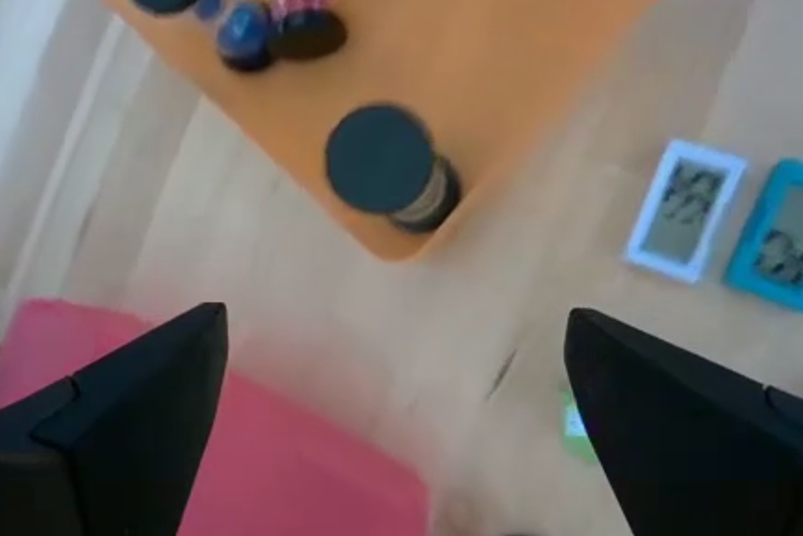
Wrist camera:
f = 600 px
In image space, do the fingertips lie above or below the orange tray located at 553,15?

In the shot, the fingertips are below the orange tray located at 553,15.

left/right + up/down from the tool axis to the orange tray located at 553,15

Roughly 10.7 cm to the right and 5.2 cm up.

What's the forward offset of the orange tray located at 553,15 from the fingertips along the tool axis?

25.0 cm or so.

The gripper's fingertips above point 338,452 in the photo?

Yes.

